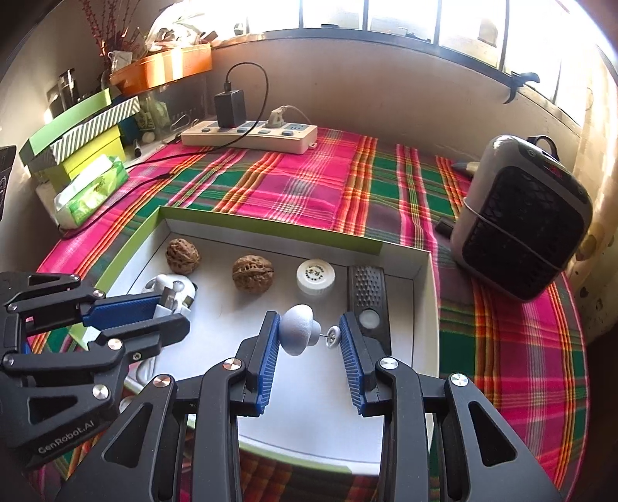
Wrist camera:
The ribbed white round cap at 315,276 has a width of 0.026 meters.
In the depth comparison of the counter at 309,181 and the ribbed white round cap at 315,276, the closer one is the ribbed white round cap.
